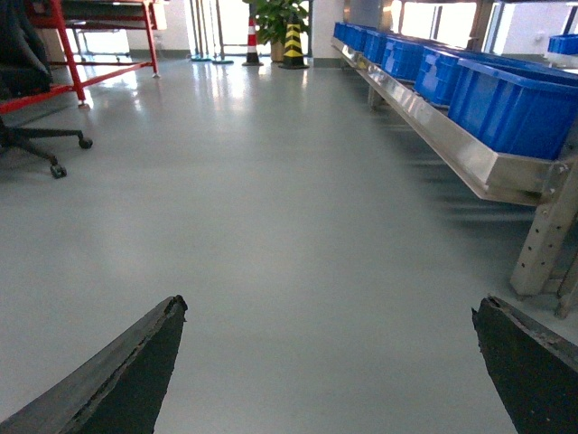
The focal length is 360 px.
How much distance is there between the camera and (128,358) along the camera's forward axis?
7.6cm

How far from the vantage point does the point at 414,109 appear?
1.261 meters

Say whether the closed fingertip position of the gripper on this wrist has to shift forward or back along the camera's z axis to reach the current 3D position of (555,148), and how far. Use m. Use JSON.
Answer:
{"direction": "forward", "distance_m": 0.692}

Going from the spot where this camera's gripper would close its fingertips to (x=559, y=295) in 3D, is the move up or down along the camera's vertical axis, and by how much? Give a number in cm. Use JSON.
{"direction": "down", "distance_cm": 15.0}

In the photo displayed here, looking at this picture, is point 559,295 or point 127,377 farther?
point 559,295

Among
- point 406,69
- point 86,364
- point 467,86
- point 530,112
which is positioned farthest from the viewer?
point 406,69

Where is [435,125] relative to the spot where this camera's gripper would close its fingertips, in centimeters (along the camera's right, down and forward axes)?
(41.6, -32.2, 98.0)

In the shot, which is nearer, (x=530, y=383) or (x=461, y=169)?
(x=530, y=383)

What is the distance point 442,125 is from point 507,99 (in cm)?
24.4

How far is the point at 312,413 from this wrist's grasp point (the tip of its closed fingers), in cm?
64.0

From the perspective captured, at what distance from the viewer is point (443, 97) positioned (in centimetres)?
119.2

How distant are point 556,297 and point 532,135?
17.07 inches

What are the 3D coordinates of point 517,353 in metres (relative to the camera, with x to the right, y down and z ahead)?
(0.051, 0.029, 0.082)

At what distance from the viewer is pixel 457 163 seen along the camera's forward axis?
941mm

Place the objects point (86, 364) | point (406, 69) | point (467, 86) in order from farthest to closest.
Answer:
point (406, 69) → point (467, 86) → point (86, 364)

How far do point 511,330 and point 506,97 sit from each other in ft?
2.907

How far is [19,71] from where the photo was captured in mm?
1430

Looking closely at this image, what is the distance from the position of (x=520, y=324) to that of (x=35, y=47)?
2024 millimetres

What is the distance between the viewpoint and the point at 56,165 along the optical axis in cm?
156.0

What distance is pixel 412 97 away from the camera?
1.300 m

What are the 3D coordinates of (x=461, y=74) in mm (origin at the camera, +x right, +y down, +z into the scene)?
(471, -422, 1008)

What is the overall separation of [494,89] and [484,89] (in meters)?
0.050

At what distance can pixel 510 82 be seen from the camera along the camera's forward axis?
0.776m

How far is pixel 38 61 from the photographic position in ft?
4.903

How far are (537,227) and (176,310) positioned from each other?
0.945m

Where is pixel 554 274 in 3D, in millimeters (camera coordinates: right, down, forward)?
(663, 127, 911)

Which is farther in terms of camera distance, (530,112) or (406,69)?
(406,69)
